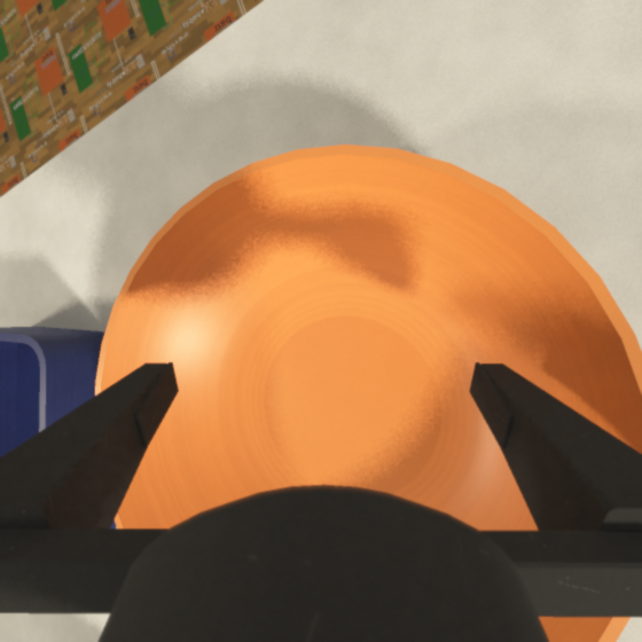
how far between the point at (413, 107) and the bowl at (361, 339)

3.9 inches

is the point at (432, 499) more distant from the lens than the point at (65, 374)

no

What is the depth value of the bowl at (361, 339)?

6.4 inches

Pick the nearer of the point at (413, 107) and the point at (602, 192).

the point at (602, 192)

